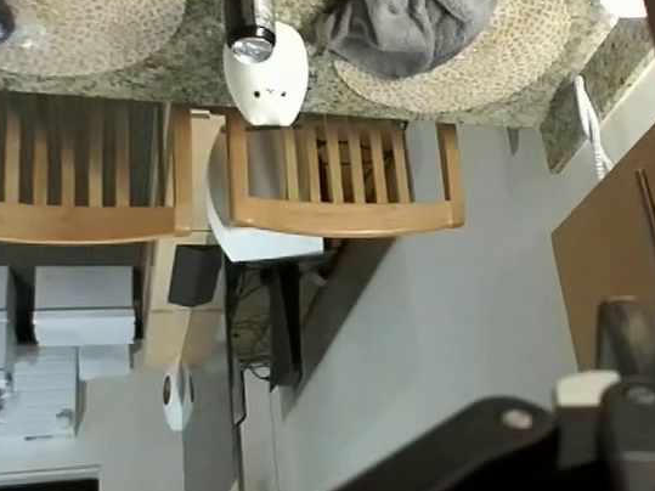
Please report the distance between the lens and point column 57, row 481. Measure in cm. 456.4
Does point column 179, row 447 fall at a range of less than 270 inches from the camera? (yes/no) yes
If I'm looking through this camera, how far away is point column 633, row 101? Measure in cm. 137.2
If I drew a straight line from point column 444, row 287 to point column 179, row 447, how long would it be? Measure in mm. 2680
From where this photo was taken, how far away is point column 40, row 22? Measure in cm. 133.2
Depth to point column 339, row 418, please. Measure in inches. 127.3
